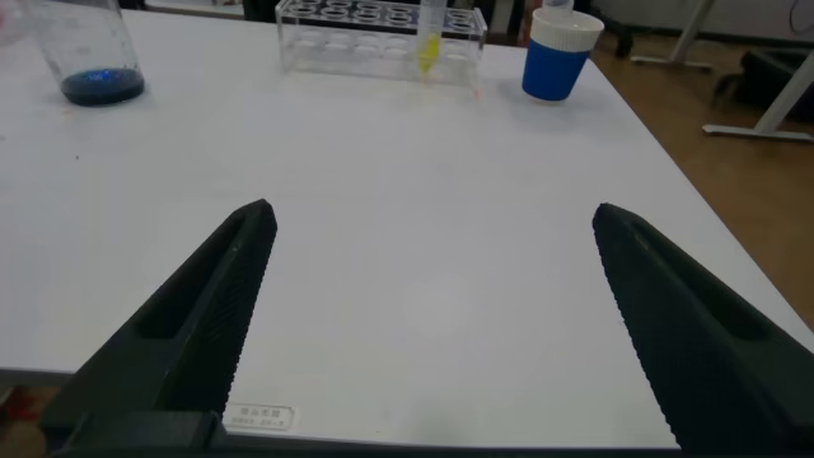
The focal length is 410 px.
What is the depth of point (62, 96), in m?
0.420
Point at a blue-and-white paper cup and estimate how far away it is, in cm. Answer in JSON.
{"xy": [564, 33], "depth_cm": 43.2}
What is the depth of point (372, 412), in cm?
21.4
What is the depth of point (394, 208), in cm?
33.6
